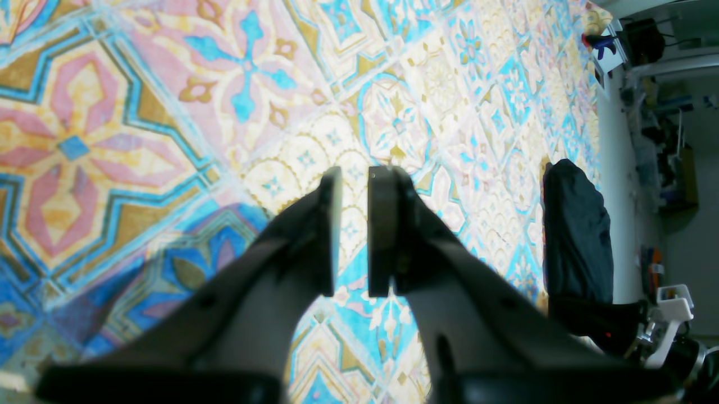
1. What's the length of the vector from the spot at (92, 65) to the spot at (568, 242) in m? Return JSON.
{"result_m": 0.542}
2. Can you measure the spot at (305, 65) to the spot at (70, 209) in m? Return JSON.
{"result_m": 0.144}
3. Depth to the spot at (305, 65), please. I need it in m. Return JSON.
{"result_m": 0.197}
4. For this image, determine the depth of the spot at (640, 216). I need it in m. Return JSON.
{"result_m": 1.048}
